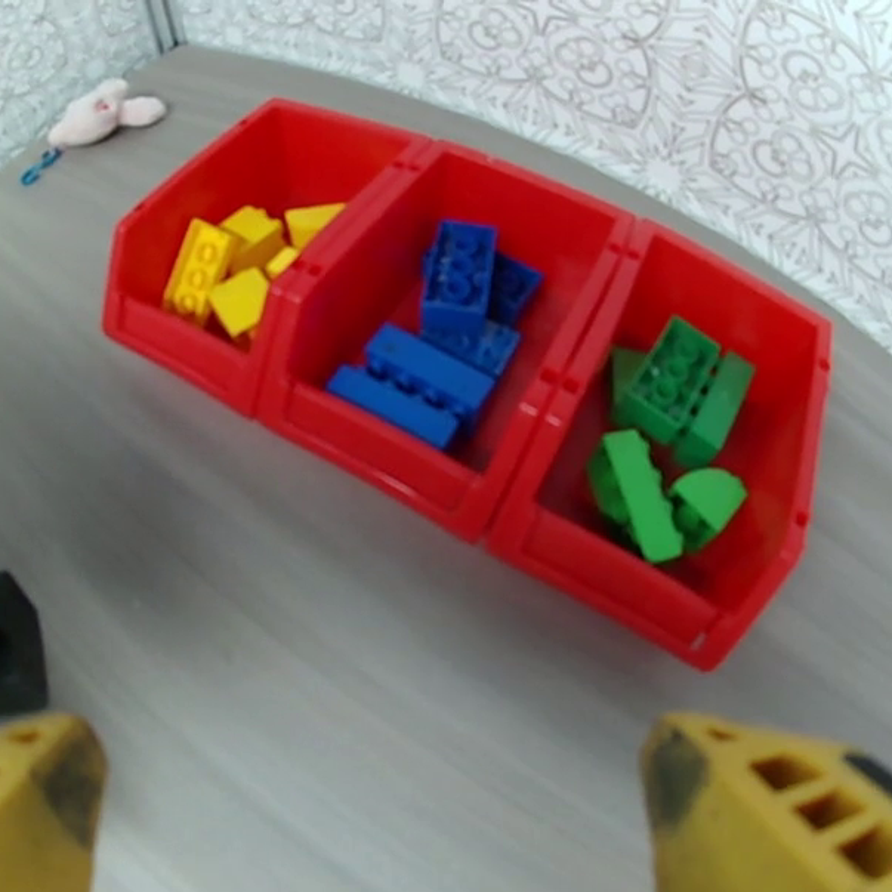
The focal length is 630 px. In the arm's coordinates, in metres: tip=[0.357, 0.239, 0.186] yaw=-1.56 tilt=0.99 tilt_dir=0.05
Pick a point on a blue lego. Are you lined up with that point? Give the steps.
Blue lego: at (435, 426)
Going straight down, the gripper lands at: (413, 767)
Error right in the image: about 0.015 m
Error up in the image: about 0.145 m
Image right, in the arm's axes = (cos(yaw), sin(yaw)) = (cos(-1.56), sin(-1.56)) = (0.011, -1.000)
Image up, in the arm's axes = (-sin(yaw), cos(yaw)) = (1.000, 0.011)
Move = error right * image right + error up * image up = 0.015 * (0.011, -1.000) + 0.145 * (1.000, 0.011) = (0.145, -0.013) m
New position = tip + move = (0.357, 0.239) + (0.145, -0.013) = (0.502, 0.226) m
Distance to move = sqrt(0.145^2 + (-0.013)^2) = 0.146 m
Lined up (within 0.02 m)? 0.146 >= 0.02, so no
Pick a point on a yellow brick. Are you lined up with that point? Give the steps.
Yellow brick: at (238, 298)
Going straight down, the gripper lands at: (413, 767)
Error right in the image: about -0.086 m
Error up in the image: about 0.230 m
Image right, in the arm's axes = (cos(yaw), sin(yaw)) = (cos(-1.56), sin(-1.56)) = (0.011, -1.000)
Image up, in the arm's axes = (-sin(yaw), cos(yaw)) = (1.000, 0.011)
Move = error right * image right + error up * image up = -0.086 * (0.011, -1.000) + 0.230 * (1.000, 0.011) = (0.229, 0.089) m
New position = tip + move = (0.357, 0.239) + (0.229, 0.089) = (0.586, 0.328) m
Distance to move = sqrt(0.229^2 + 0.089^2) = 0.246 m
Lined up (within 0.02 m)? 0.246 >= 0.02, so no
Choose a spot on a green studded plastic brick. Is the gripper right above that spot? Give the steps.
Green studded plastic brick: at (657, 404)
Going straight down, the gripper lands at: (413, 767)
Error right in the image: about 0.123 m
Error up in the image: about 0.153 m
Image right, in the arm's axes = (cos(yaw), sin(yaw)) = (cos(-1.56), sin(-1.56)) = (0.011, -1.000)
Image up, in the arm's axes = (-sin(yaw), cos(yaw)) = (1.000, 0.011)
Move = error right * image right + error up * image up = 0.123 * (0.011, -1.000) + 0.153 * (1.000, 0.011) = (0.154, -0.121) m
New position = tip + move = (0.357, 0.239) + (0.154, -0.121) = (0.511, 0.118) m
Distance to move = sqrt(0.154^2 + (-0.121)^2) = 0.196 m
Lined up (within 0.02 m)? 0.196 >= 0.02, so no
